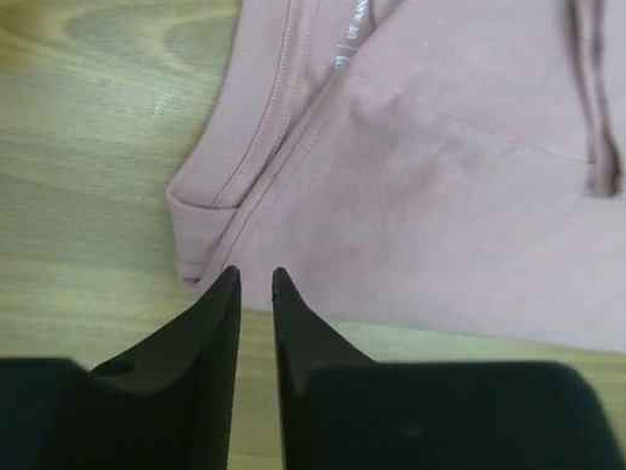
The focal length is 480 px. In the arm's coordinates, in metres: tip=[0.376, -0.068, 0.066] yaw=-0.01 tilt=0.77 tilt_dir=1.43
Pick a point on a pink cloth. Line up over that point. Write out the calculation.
Pink cloth: at (438, 111)
Where the gripper would land: (246, 255)
Error right in the picture ≈ 0.072 m
Error up in the picture ≈ 0.055 m
Picture right, in the arm's axes = (cos(yaw), sin(yaw)) = (cos(-0.01), sin(-0.01)) = (1.000, -0.010)
Picture up, in the arm's axes = (-sin(yaw), cos(yaw)) = (0.010, 1.000)
Move = error right × picture right + error up × picture up = 0.072 × (1.000, -0.010) + 0.055 × (0.010, 1.000) = (0.073, 0.054) m
Target = tip + move = (0.376, -0.068) + (0.073, 0.054) = (0.449, -0.014) m
Distance to move = √(0.073² + 0.054²) = 0.091 m
Lined up before moving (within 0.02 m)? 0.091 ≥ 0.02, so no
